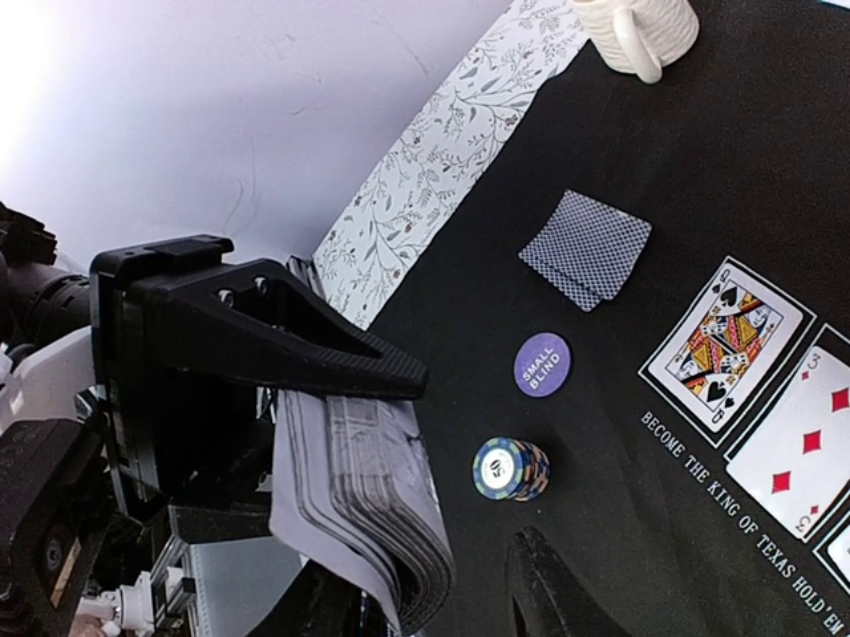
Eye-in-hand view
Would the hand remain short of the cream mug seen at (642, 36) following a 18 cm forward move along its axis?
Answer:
yes
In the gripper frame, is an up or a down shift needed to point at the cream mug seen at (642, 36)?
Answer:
up
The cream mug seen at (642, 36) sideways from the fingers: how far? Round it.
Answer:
7 in right
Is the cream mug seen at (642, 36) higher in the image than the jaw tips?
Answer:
yes
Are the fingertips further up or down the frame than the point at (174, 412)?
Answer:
down
